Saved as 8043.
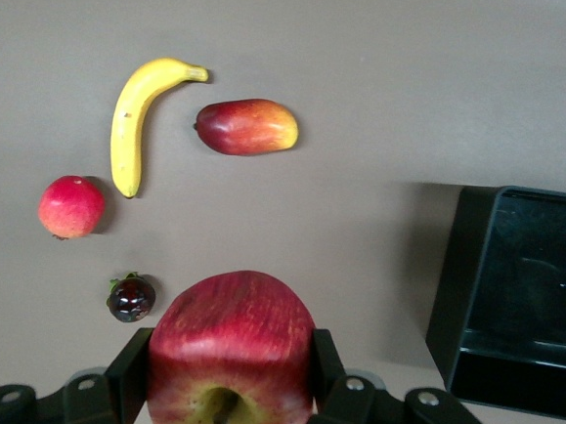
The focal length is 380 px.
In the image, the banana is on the left.
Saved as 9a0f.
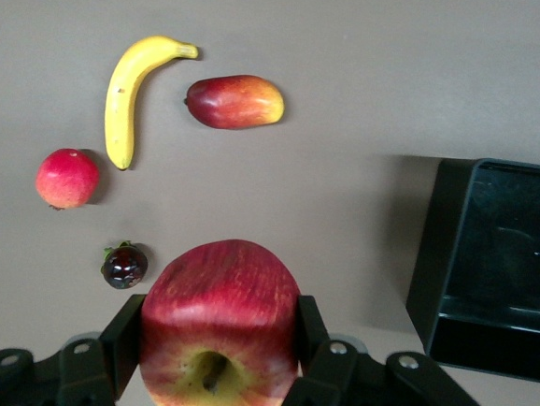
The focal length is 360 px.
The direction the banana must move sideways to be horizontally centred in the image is right.
